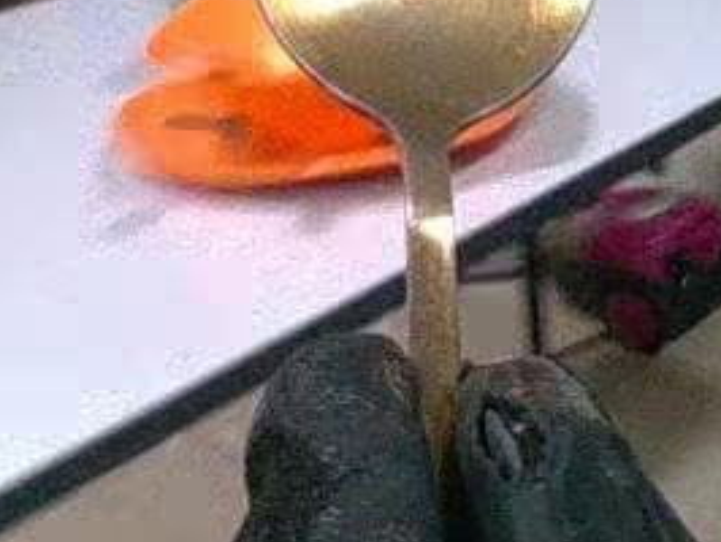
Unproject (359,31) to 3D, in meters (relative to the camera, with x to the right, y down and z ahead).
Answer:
(0.000, -0.026, 0.121)

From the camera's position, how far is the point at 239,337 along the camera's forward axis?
1.195ft

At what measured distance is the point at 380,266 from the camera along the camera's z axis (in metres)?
0.397

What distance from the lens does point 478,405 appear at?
0.086 meters

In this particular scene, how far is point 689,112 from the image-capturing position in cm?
48.9

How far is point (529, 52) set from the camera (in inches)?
4.74

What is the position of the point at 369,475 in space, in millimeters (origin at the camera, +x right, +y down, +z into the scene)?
(1, 14, 72)

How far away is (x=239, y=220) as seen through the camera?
449 mm

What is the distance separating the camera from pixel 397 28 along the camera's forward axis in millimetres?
121

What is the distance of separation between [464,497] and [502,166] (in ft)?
1.280

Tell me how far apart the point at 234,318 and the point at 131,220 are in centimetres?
11.2

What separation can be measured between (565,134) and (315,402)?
0.415 m

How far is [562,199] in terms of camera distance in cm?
43.7

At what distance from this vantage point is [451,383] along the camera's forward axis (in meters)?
0.108

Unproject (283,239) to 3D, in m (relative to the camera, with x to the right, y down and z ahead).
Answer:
(-0.030, -0.012, 0.428)
